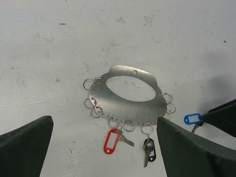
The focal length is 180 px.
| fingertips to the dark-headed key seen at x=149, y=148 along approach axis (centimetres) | 7 |
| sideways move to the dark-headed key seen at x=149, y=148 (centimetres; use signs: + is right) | 9 |
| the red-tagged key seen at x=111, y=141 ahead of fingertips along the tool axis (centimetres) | 7 |
